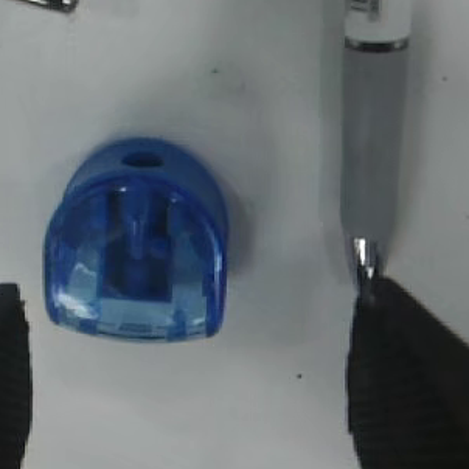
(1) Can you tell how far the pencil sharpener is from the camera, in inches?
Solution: ~5.8in
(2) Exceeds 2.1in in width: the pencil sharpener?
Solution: no
